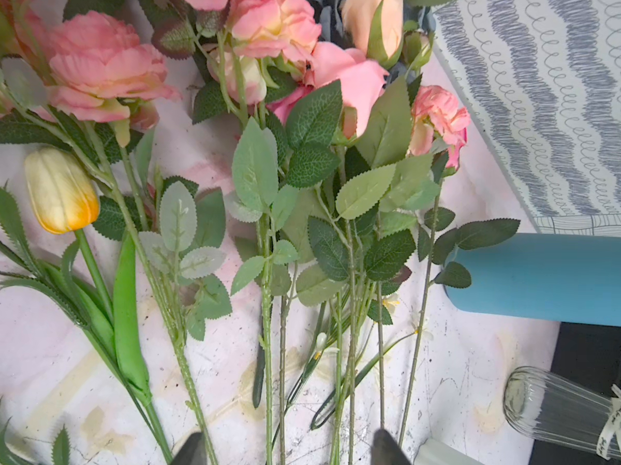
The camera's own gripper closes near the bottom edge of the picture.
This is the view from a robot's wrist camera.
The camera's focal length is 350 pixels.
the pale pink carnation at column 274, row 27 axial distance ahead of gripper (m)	0.167
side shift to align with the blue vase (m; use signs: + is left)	-0.283
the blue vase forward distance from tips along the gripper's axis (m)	0.224
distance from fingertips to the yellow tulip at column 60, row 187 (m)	0.174
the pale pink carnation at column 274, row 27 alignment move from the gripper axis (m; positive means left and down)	+0.008, -0.107
